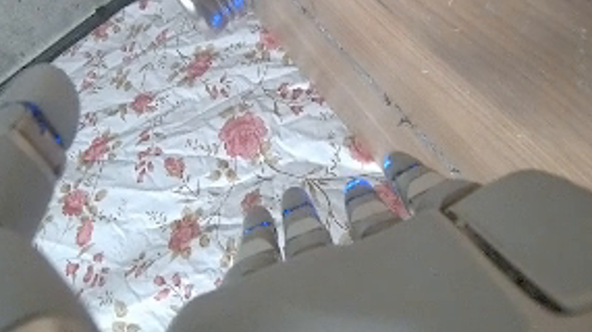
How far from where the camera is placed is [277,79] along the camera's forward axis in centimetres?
80.1

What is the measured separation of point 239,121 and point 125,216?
0.243m

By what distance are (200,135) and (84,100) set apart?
1.057 feet

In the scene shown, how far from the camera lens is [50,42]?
1.100 m

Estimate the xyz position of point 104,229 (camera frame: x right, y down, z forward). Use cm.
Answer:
(-32.5, 9.7, 79.4)

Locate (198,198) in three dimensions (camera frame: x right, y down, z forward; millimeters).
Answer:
(-161, 47, 766)

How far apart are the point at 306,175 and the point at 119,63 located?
50.9 cm

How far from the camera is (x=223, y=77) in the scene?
2.779 feet

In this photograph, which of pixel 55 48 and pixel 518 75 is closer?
pixel 518 75

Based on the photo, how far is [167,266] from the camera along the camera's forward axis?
71.5 cm

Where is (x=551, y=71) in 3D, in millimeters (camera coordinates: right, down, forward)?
(98, -34, 176)

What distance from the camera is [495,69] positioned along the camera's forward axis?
21.1cm

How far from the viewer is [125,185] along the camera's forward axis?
809mm

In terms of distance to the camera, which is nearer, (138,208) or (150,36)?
(138,208)

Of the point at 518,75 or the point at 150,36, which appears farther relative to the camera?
the point at 150,36

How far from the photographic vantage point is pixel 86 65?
1.005m

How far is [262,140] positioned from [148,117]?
250mm

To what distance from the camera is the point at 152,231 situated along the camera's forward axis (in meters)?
0.770

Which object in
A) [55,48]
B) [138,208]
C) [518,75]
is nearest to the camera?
[518,75]

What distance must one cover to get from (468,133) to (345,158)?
40.9 centimetres

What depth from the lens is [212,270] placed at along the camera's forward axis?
684mm

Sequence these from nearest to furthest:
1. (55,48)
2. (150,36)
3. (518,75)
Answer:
(518,75), (150,36), (55,48)

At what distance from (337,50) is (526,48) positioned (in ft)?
0.944
